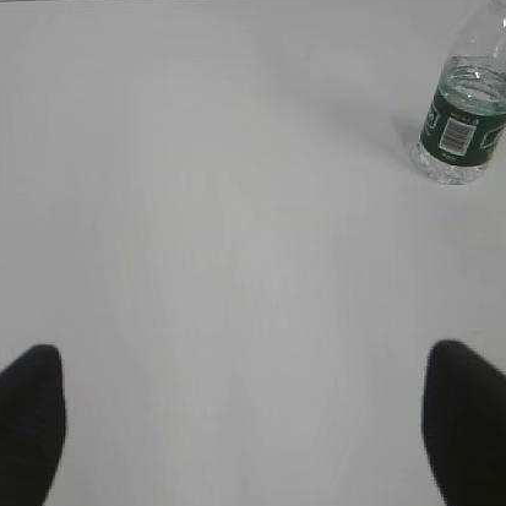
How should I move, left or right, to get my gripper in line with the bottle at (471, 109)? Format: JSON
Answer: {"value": "right"}
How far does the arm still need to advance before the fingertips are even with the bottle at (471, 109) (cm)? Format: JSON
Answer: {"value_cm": 34.9}
